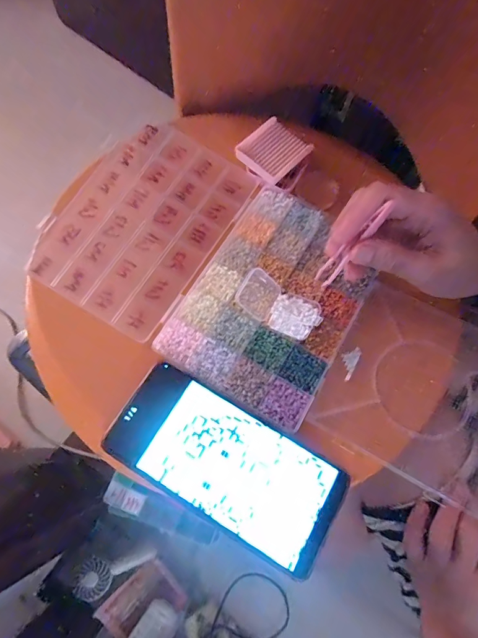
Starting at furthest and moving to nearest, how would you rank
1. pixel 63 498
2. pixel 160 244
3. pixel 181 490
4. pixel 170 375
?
1. pixel 63 498
2. pixel 160 244
3. pixel 170 375
4. pixel 181 490

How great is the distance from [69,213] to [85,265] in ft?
0.174

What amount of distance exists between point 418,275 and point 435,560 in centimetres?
22.2

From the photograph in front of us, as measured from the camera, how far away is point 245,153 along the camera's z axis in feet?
1.136

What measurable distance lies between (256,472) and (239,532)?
0.039m

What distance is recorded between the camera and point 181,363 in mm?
297

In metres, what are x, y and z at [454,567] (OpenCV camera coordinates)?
(0.166, 0.192, 0.292)

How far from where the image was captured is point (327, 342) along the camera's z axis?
0.304 metres

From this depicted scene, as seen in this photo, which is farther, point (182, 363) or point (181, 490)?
point (182, 363)

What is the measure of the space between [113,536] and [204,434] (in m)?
0.428

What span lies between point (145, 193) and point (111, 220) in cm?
4.0

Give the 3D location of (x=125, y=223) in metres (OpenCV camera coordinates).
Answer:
(-0.101, -0.085, 0.336)

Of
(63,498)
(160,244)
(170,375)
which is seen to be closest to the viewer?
(170,375)

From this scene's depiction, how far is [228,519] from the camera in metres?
0.255

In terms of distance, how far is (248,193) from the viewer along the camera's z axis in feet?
1.154

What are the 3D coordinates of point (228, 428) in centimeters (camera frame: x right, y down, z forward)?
(-0.8, 8.0, 27.7)

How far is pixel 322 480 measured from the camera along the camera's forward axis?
0.266 m

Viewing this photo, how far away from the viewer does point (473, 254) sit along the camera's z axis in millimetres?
261

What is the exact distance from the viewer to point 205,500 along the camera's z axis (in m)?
0.259

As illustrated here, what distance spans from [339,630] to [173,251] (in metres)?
0.664

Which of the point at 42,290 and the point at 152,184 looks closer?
the point at 42,290

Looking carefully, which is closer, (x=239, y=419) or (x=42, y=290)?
(x=239, y=419)

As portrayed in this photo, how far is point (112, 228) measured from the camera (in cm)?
33.4
